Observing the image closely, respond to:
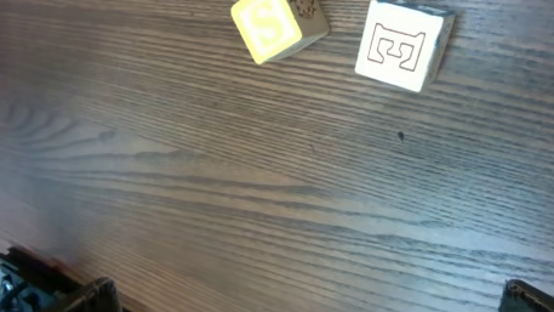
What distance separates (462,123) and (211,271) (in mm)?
226

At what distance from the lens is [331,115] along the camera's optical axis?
0.213 meters

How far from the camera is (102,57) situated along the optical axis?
0.299 metres

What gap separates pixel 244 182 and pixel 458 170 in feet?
0.449

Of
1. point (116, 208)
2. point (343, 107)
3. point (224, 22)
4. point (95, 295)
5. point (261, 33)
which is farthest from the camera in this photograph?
point (116, 208)

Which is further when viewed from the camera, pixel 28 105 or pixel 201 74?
pixel 28 105

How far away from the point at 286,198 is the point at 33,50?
0.257 metres

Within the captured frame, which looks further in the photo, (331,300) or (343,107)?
(331,300)

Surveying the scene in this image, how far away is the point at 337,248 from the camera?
243 mm

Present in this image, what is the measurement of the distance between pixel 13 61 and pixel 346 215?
329mm

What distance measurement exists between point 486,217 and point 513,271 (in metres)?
0.031

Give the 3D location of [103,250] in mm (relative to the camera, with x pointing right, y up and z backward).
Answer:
(-171, -94, -403)

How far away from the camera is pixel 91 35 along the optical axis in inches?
11.68

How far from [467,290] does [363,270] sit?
60 mm

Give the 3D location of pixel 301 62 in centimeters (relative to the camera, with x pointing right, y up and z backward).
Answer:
(1.3, 5.0, -21.1)

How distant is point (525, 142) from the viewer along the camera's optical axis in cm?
16.5

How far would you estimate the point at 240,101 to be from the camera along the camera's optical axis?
0.243 m

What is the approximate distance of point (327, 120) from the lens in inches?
8.48

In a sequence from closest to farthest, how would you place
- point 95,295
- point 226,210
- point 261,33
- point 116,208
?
1. point 95,295
2. point 261,33
3. point 226,210
4. point 116,208

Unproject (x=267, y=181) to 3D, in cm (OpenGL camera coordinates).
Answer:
(-0.6, -1.6, -25.5)

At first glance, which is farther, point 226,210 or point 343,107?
point 226,210

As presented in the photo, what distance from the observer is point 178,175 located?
300mm

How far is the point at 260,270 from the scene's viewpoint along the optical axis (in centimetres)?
28.8
